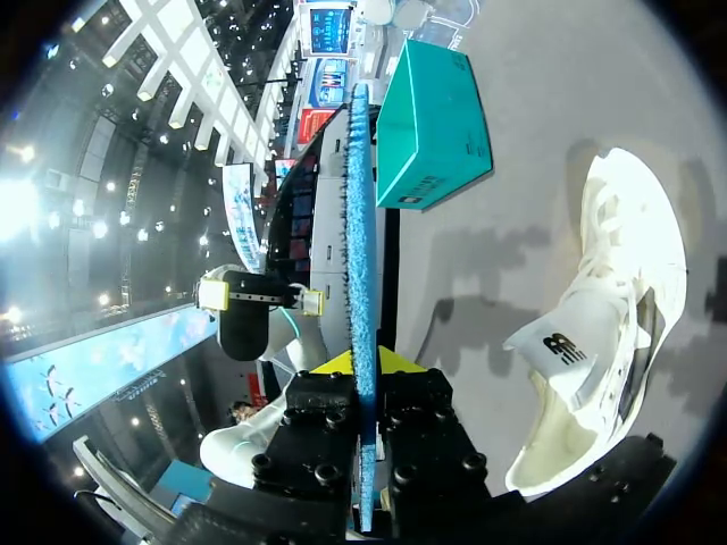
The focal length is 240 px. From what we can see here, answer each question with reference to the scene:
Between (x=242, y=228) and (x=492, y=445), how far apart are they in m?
7.125

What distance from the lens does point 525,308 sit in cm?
27.8

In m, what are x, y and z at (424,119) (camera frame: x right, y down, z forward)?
(0.087, -0.223, 0.326)

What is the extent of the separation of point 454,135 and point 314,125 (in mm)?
7150

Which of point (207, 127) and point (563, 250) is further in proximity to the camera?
point (207, 127)

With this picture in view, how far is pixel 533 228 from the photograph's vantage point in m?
0.266

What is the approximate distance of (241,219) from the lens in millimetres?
6155

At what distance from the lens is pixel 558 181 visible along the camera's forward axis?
0.212 m

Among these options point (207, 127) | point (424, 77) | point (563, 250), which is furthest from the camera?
point (207, 127)

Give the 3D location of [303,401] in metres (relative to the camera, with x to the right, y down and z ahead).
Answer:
(-0.022, 0.048, 0.071)

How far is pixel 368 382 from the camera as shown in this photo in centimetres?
7.6

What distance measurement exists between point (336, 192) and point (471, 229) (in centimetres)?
230.7

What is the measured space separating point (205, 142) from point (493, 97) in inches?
292.60

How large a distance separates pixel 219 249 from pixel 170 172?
9.260ft

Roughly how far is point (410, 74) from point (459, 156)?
0.583ft

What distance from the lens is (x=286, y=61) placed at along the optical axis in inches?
243.48

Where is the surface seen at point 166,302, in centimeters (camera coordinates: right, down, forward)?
(-510.4, 103.4, 441.8)

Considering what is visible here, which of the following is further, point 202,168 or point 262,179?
point 262,179

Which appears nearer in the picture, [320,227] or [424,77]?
[424,77]

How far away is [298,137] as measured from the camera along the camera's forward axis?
20.272 feet

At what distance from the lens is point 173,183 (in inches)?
171.00

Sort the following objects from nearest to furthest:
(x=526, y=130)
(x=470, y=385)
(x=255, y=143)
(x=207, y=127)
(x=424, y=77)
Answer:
(x=526, y=130)
(x=424, y=77)
(x=470, y=385)
(x=207, y=127)
(x=255, y=143)

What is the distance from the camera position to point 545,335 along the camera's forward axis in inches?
3.37
